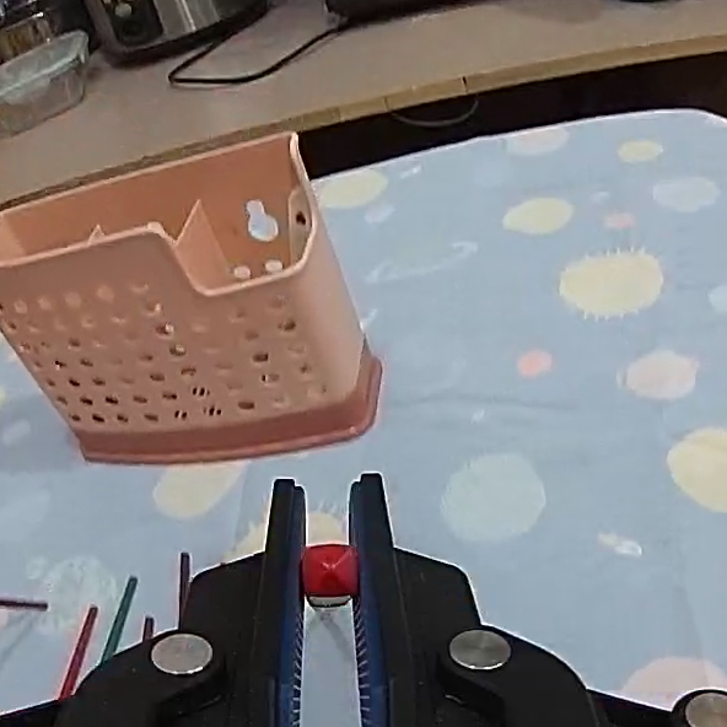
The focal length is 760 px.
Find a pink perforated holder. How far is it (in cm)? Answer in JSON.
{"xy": [181, 308], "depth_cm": 34.6}
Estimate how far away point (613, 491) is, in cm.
31.0
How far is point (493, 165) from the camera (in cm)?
56.4
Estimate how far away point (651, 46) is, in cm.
59.9
